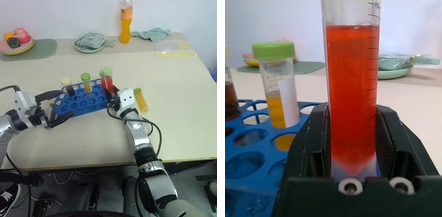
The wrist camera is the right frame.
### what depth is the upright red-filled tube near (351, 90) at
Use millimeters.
85 mm

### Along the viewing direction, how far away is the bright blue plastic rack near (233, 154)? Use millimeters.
134 mm

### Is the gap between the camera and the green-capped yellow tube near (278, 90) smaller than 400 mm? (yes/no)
yes

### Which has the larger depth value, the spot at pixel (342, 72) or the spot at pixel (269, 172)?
the spot at pixel (269, 172)

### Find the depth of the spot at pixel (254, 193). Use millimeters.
102 mm

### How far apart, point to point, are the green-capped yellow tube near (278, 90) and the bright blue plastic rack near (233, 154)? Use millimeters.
61 mm

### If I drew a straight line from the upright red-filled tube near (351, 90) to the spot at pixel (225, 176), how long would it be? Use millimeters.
102 mm

